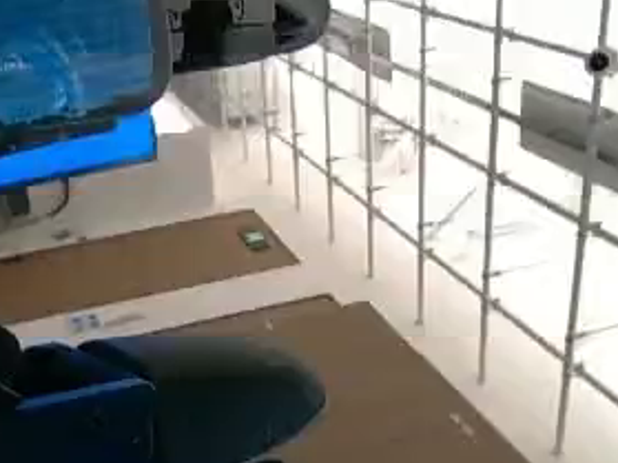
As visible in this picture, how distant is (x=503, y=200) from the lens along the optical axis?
396.5cm

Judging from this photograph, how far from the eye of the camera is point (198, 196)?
4.912m

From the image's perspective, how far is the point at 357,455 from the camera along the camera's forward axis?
3.005 m

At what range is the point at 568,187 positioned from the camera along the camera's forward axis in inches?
141.64

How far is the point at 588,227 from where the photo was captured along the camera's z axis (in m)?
3.511

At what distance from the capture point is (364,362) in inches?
139.65

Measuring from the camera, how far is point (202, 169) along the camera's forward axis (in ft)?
16.068

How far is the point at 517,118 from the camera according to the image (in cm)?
376.9
